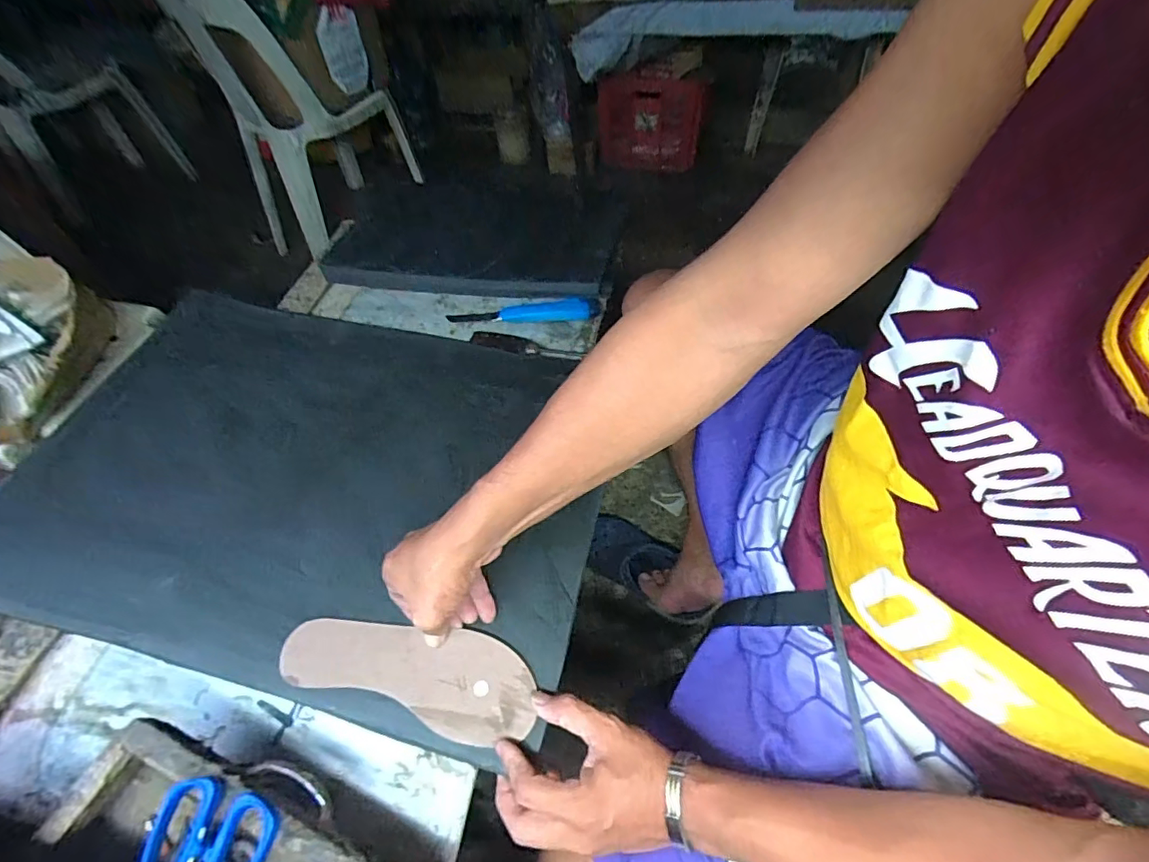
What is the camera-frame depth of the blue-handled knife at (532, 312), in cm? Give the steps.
Edges: (446, 315), (600, 311)
True size across the line of sight ≈ 22.6 cm
Size in the image = √((600 - 446)² + (315 - 311)²) = 154 px
Focal length ≈ 530 px
Depth = focal length · true size / size in the image = 530 · 22.6 / 154 = 77.8 cm
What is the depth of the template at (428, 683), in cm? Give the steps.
Edges: (289, 634), (536, 723)
True size across the line of sight ≈ 23.5 cm
Size in the image = √((536 - 289)² + (723 - 634)²) = 263 px
Depth = focal length · true size / size in the image = 530 · 23.5 / 263 = 47.4 cm
